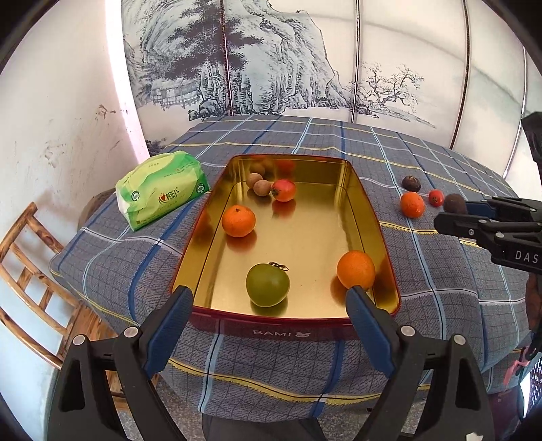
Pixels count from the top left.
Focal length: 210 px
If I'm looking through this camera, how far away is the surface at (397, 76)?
51.9 cm

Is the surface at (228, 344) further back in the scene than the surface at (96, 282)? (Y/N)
N

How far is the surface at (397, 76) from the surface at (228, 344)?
93.2 cm

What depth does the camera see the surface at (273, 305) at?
17.0 cm

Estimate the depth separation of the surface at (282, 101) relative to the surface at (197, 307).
57.2 cm

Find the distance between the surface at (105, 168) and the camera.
72.5 cm

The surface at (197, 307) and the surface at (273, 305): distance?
6.7 cm

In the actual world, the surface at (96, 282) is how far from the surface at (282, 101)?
81.1 cm

